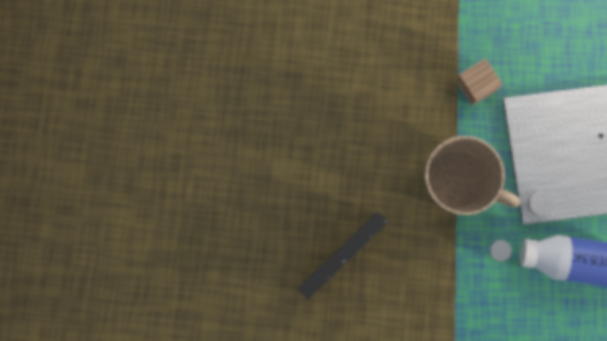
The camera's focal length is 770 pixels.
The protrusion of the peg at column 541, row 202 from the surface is 0.009 m.
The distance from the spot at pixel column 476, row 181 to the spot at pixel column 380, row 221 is 0.131 m.
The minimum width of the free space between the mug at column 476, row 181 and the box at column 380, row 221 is 0.055 m.
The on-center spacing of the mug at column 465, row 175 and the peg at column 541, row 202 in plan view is 0.098 m.
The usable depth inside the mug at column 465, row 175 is 0.075 m.
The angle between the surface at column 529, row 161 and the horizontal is 0 deg.
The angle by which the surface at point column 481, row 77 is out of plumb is 90 deg.
